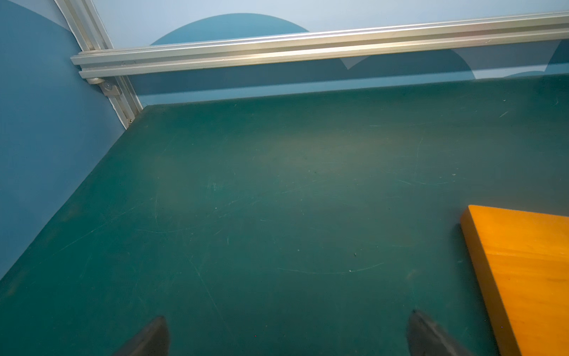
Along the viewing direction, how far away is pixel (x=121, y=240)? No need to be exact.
Its depth is about 23cm.
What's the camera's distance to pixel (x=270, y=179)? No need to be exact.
Roughly 27cm from the viewpoint.
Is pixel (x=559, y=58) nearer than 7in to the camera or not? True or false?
False
